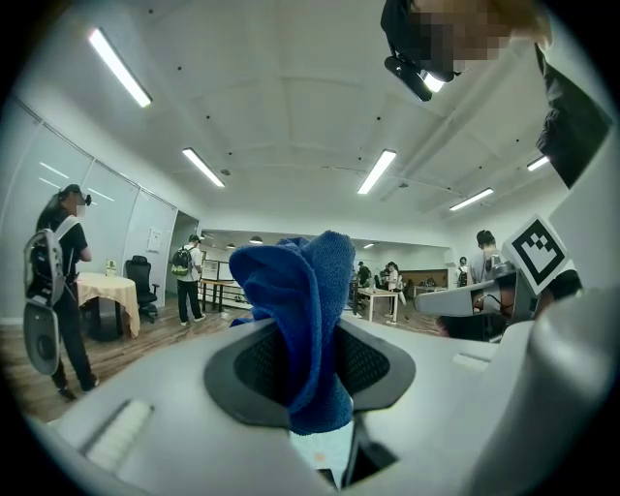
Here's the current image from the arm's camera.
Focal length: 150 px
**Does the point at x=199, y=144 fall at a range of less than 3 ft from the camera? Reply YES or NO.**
NO

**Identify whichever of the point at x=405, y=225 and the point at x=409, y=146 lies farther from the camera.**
Probably the point at x=405, y=225.

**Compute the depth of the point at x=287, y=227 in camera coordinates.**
Roughly 12.9 ft from the viewpoint.

